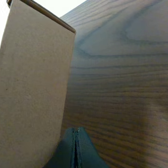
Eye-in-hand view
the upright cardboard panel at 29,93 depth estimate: 0.076m
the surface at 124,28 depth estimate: 0.202m
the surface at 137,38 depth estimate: 0.184m
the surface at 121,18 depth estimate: 0.210m
